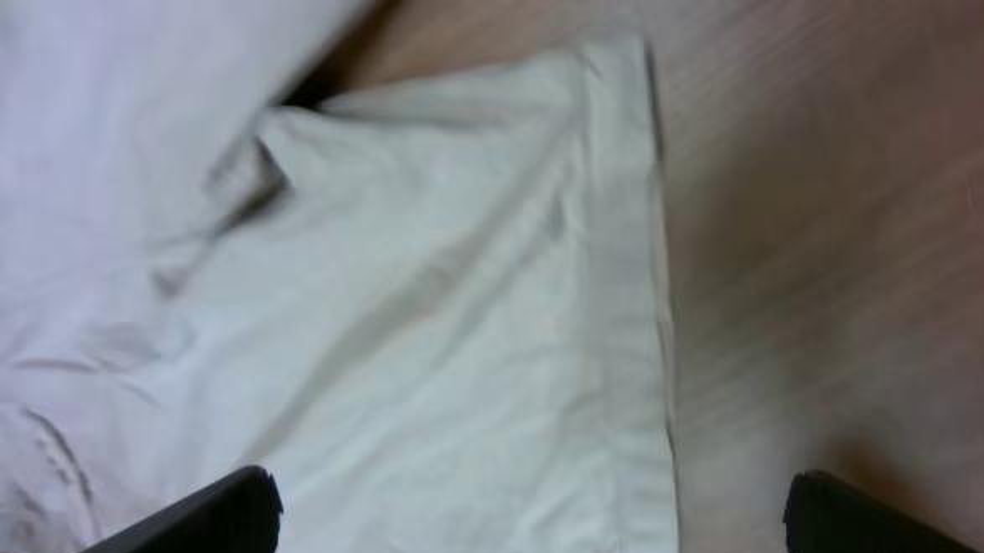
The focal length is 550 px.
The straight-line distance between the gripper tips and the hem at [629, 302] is 0.171 metres.
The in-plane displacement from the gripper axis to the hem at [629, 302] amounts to 0.045 metres to the right and 0.036 metres down.
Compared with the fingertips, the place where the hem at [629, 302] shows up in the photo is higher.
